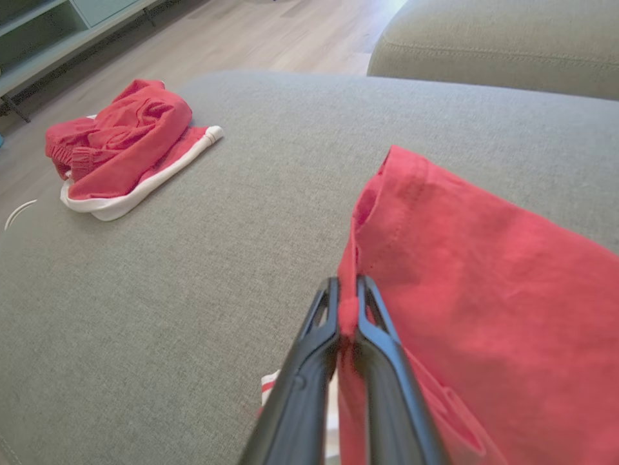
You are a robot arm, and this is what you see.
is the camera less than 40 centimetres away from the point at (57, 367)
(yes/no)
yes

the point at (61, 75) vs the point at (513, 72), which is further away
point at (61, 75)

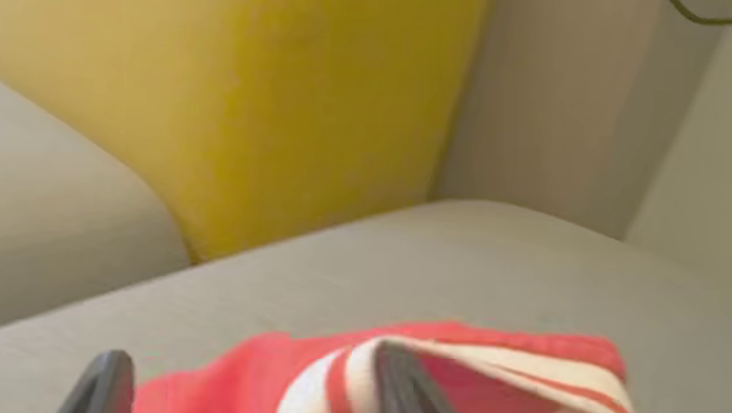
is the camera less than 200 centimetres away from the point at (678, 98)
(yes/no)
yes

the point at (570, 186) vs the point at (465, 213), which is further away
point at (570, 186)

